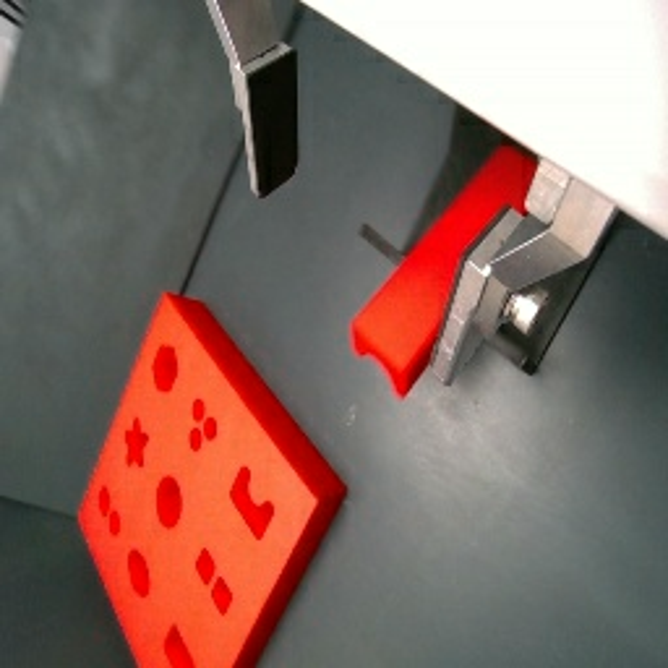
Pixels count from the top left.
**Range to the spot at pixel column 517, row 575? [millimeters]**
277 millimeters.

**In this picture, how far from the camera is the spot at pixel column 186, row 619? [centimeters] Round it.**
36 centimeters.

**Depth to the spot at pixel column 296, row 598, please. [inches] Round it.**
14 inches.

